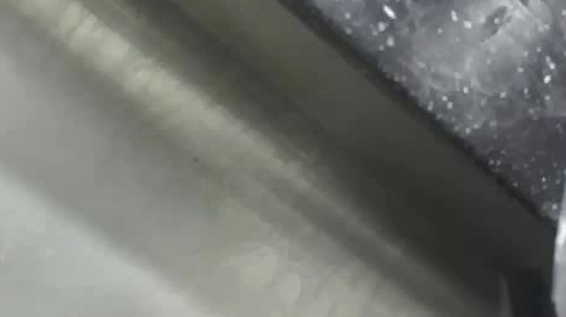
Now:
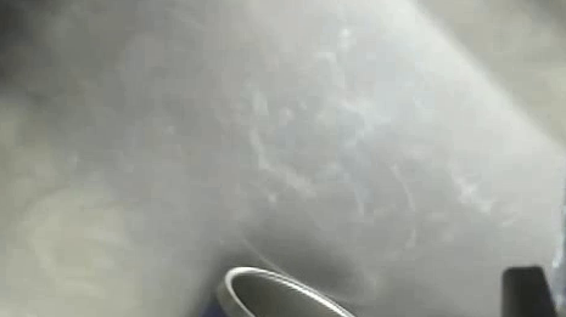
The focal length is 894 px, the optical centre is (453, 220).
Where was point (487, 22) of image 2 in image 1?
[147, 212]
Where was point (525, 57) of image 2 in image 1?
[205, 248]
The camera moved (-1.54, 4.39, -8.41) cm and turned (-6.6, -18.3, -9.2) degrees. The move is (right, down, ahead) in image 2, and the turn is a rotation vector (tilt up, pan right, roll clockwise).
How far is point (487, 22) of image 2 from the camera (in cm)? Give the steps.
Match in image 1: (147, 212)
Lens distortion: small
With the camera's turn undone = (147, 212) rotated by (6.6, 18.3, 9.2) degrees = (454, 87)
Disparity in y = 87 − 22 = 65 px
Pixels from centre = 87 − 220 = -133 px
Depth = (focal length × move down − pixels from centre × move ahead) ÷ disparity = (894 × 4.39 − (-133) × (-8.41)) ÷ 65 = (3924.66 − 1118.53) ÷ 65 = 2806.13 ÷ 65 = 43.2 cm
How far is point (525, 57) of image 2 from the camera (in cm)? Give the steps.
Match in image 1: (205, 248)
Lens distortion: small
With the camera's turn undone = (205, 248) rotated by (6.6, 18.3, 9.2) degrees = (502, 129)
Disparity in y = 129 − 57 = 72 px
Pixels from centre = 129 − 220 = -91 px
Depth = (focal length × move down − pixels from centre × move ahead) ÷ disparity = (894 × 4.39 − (-91) × (-8.41)) ÷ 72 = (3924.66 − 765.31) ÷ 72 = 3159.35 ÷ 72 = 43.9 cm
